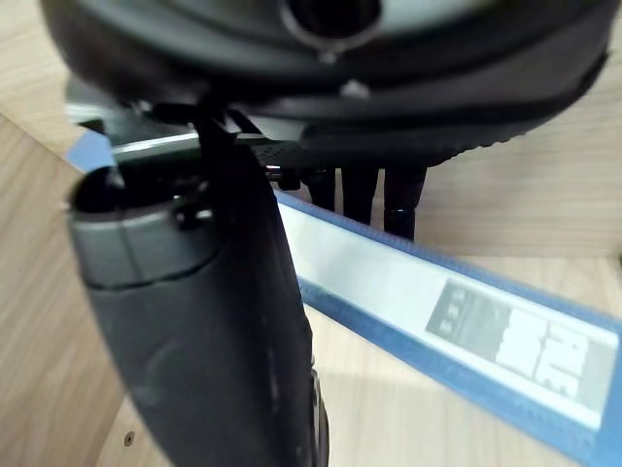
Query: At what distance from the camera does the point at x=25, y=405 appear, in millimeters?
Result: 247mm.
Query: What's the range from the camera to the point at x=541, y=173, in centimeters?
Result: Looks like 20.1cm.
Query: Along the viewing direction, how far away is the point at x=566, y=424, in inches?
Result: Approximately 2.7in.
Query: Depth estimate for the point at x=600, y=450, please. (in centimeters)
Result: 6.2cm or so.
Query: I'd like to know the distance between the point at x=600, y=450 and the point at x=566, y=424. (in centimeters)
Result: Roughly 0.8cm in a straight line.
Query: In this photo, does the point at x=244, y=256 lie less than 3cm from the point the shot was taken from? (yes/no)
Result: no
